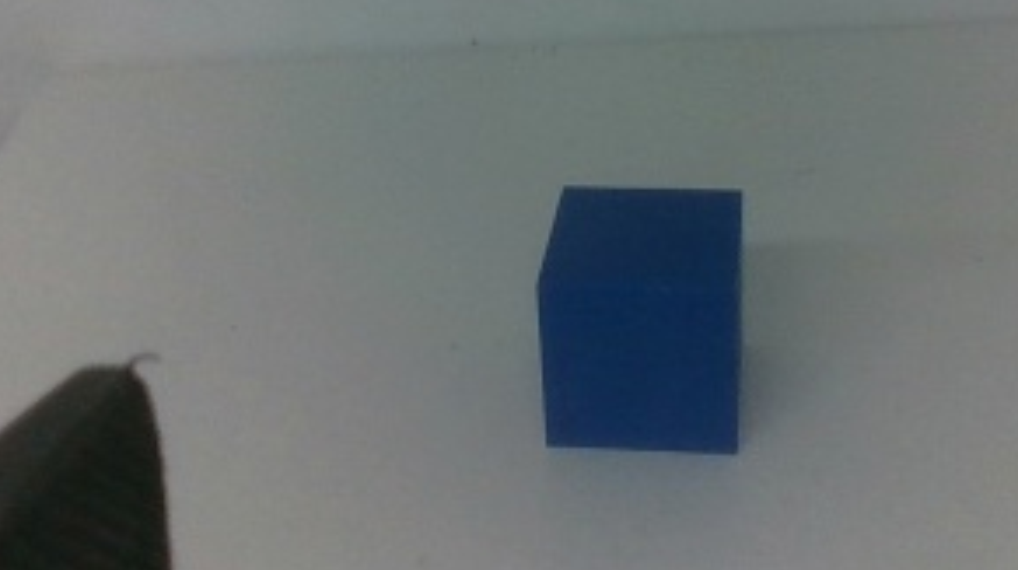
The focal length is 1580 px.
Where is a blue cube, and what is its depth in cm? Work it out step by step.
Location: (641, 250)
Opposite edges: (640, 190), (640, 449)
Span in the image = 449 - 190 = 259 px
True span ~ 6.8 cm
Distance = focal length * true span / span in the image = 1580 * 6.8 / 259 = 41.5 cm
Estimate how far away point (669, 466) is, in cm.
40.8
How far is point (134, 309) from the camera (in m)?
0.483
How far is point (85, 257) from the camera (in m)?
0.512
